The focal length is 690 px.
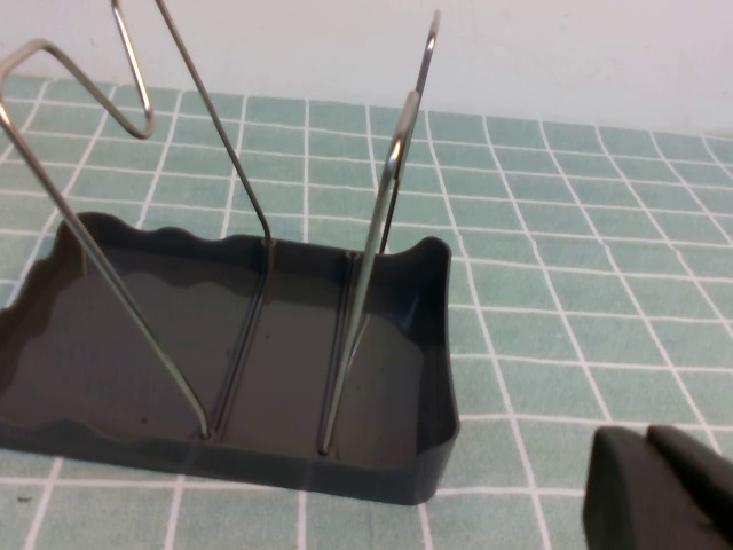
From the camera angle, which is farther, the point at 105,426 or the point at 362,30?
the point at 362,30

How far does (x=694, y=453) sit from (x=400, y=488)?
195 millimetres

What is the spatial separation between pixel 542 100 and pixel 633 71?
7.8 cm

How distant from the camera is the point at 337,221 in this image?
0.45 m

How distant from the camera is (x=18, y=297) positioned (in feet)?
1.08

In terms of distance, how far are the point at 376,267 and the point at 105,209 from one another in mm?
168

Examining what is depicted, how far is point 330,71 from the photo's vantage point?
56.6cm

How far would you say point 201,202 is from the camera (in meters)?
0.44

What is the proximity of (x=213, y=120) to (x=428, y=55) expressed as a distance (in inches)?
7.15

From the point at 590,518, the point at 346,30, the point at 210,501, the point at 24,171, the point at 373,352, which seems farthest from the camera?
the point at 346,30

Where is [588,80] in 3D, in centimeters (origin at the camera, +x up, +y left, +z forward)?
(17.7, -18.9, 59.1)

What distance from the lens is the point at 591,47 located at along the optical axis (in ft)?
1.88

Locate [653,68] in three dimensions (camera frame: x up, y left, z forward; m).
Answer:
(0.186, -0.242, 0.588)

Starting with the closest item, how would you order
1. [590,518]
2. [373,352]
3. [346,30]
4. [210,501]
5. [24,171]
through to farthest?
[590,518]
[210,501]
[373,352]
[24,171]
[346,30]

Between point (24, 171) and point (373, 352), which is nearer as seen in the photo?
point (373, 352)

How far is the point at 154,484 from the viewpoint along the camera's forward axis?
0.934 feet

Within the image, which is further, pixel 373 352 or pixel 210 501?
pixel 373 352

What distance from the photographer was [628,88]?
1.965 ft

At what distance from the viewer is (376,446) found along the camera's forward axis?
31.6 cm

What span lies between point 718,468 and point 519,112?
54.4 cm

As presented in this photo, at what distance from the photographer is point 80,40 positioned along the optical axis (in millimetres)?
530

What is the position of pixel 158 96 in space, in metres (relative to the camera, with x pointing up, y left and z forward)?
(0.149, 0.159, 0.540)

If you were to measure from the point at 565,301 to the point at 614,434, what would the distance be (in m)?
0.32
